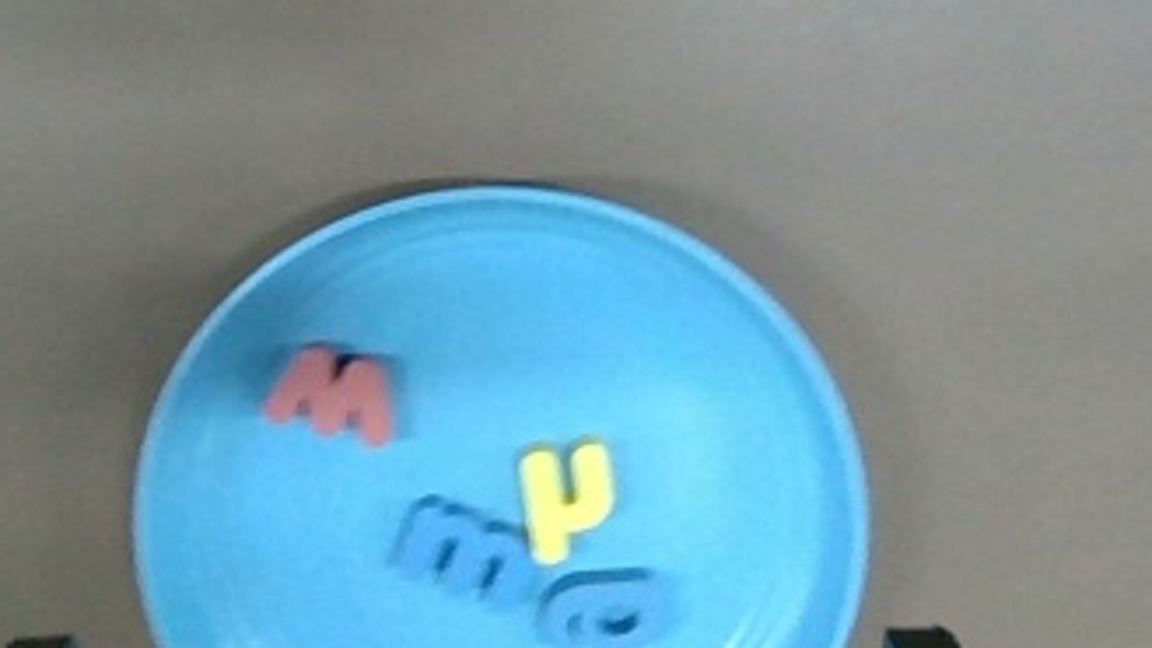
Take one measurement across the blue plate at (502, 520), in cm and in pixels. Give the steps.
Actual size ≈ 19.9 cm
Opposite edges: (134, 525), (866, 525)
Apparent size = 866 - 134 = 732 px
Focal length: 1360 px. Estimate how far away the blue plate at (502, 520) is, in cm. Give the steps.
Depth = focal length · actual size / apparent size = 1360 · 19.9 / 732 = 37.0 cm
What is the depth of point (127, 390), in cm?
38.6
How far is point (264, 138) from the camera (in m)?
0.374
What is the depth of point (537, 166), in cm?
37.6
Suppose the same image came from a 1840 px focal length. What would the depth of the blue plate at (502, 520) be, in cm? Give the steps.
Depth = focal length · actual size / apparent size = 1840 · 19.9 / 732 = 50.0 cm
